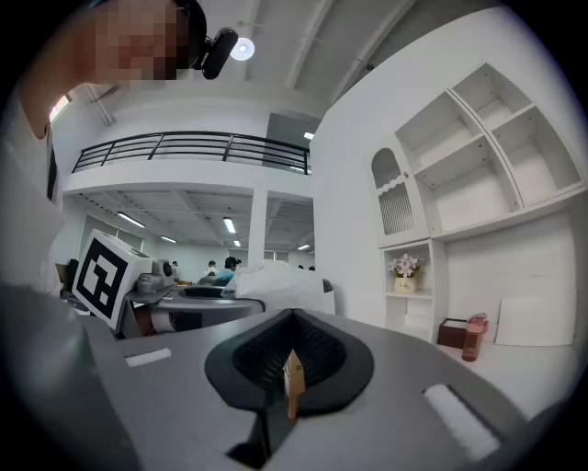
depth from camera for the spot at [367, 295]
Tell me briefly.
Answer:
Around 1.036 meters.
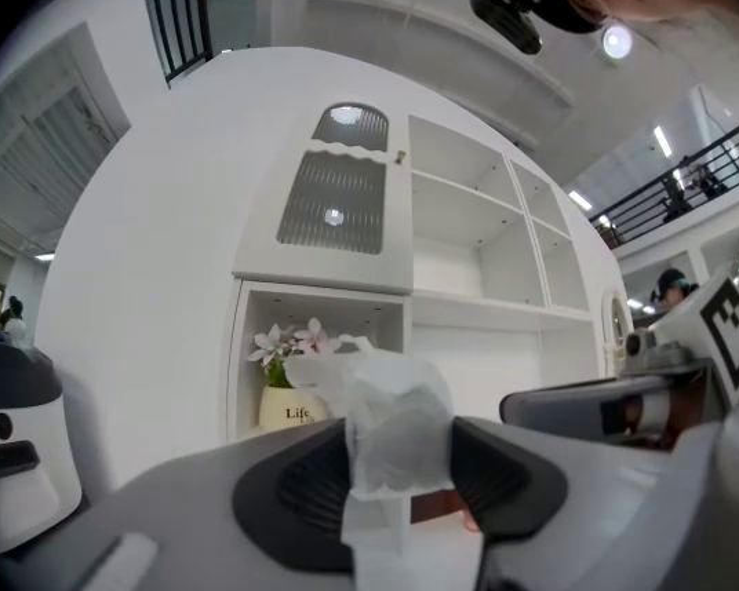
depth from camera for the spot at [448, 137]
Tell me briefly.
Answer:
Around 0.626 meters.
